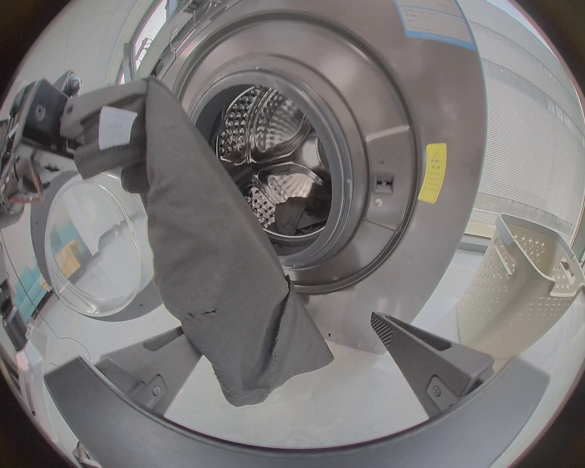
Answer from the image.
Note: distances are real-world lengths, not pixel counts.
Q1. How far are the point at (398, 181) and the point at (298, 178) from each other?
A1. approx 0.396 m

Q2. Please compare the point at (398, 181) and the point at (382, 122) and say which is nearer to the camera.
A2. The point at (382, 122) sits closer.

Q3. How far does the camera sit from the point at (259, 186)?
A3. Its depth is about 0.587 m.

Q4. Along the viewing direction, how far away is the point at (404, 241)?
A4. That's 0.159 m.

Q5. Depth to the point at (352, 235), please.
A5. 0.196 m.

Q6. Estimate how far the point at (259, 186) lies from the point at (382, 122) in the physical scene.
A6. 0.524 m or so.

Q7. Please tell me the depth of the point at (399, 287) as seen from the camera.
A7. 0.194 m.

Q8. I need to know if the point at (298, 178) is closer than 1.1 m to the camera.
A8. Yes.

